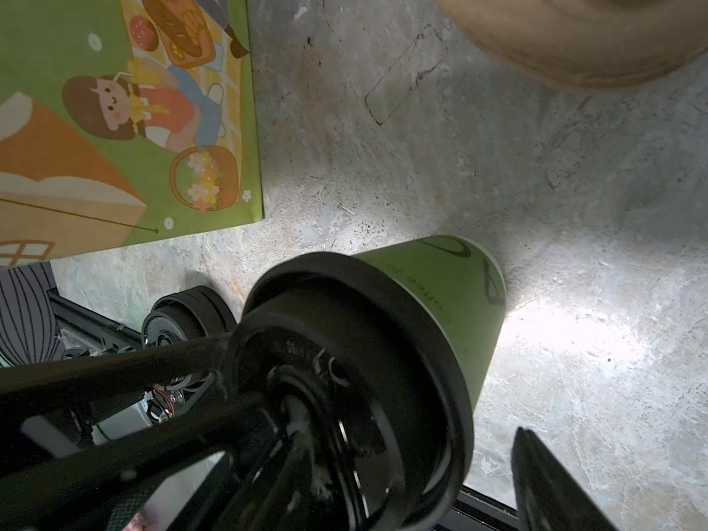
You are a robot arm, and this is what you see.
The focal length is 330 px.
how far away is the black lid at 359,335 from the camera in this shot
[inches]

3.6 in from the camera.

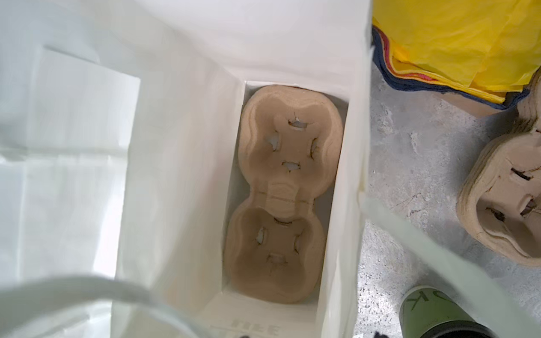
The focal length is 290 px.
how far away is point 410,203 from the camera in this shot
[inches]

12.6 in from the camera.

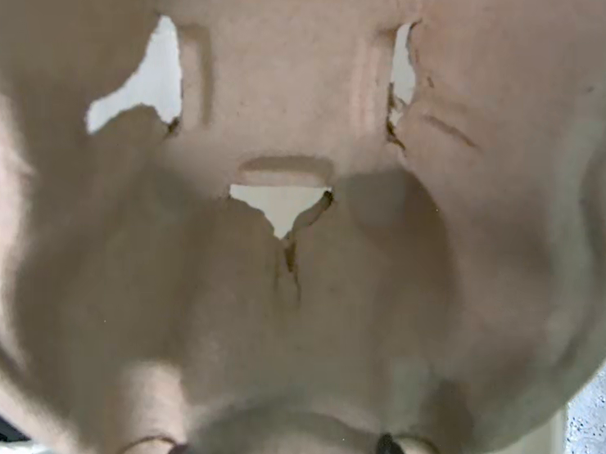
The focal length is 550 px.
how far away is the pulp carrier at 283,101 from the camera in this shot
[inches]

3.9 in from the camera.

